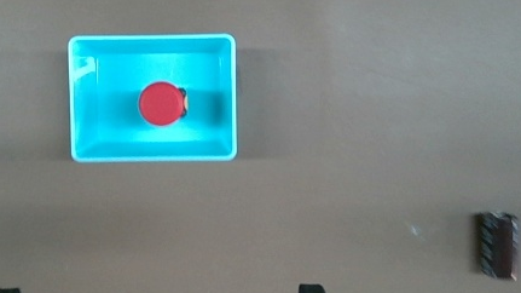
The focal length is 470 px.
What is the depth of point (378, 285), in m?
0.492
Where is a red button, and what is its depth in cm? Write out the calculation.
Pixel: (158, 102)
Opposite edges: (138, 104), (186, 104)
Apparent size = 186 - 138 = 48 px
Physical size ≈ 4.2 cm
Depth = focal length · physical size / apparent size = 470 · 4.2 / 48 = 41.1 cm
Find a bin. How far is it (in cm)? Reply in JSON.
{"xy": [149, 40], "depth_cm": 43.5}
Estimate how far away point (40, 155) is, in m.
0.485
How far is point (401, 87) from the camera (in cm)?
47.7
